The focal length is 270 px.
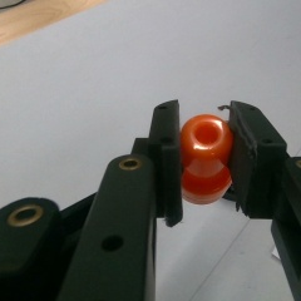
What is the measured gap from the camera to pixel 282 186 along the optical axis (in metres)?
0.075

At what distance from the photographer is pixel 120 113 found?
24.2cm

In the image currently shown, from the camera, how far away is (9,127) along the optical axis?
23.3 centimetres

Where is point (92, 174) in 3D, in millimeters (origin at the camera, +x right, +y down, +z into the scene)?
(-42, 18, 205)

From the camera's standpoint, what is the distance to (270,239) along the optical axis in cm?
17.2

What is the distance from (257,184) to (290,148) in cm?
15.7

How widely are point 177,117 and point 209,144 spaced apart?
0.053ft

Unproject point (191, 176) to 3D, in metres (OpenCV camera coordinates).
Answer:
(0.016, 0.010, 0.106)

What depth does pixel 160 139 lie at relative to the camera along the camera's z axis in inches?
3.35

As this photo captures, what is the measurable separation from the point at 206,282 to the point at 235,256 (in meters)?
0.025

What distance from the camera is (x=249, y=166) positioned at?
0.084 metres

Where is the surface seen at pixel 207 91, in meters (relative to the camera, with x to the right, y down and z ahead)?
(0.056, -0.058, 0.258)

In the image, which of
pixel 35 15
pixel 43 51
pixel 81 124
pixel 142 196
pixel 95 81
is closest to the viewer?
pixel 142 196

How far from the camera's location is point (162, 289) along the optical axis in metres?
0.158

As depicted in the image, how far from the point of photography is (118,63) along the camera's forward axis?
28.4cm

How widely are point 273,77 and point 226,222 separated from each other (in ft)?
0.569

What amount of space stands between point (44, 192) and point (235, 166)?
0.480 feet

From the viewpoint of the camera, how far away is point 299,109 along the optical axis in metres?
0.242

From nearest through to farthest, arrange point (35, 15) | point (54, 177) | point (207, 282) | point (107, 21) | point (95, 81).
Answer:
1. point (207, 282)
2. point (54, 177)
3. point (95, 81)
4. point (107, 21)
5. point (35, 15)

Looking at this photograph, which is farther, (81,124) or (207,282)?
(81,124)

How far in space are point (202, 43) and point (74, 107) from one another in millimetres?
164

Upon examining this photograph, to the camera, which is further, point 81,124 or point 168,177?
point 81,124

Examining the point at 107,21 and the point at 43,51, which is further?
the point at 107,21
